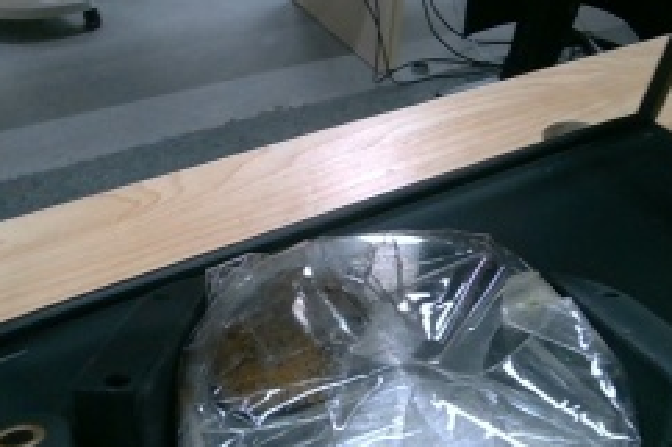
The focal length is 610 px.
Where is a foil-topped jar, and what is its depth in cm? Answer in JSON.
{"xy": [412, 440], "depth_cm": 7.0}
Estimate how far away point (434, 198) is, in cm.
30.7
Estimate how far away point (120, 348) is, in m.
0.08
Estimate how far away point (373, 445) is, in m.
0.07
